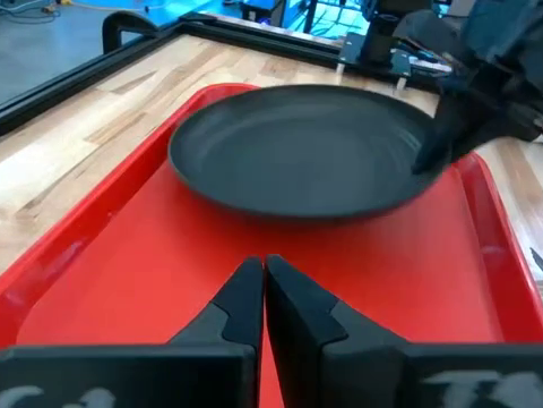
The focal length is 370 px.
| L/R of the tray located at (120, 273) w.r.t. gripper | left |
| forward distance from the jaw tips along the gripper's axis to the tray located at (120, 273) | 5.4 in |
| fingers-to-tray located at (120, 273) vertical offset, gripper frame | down by 3.2 in |
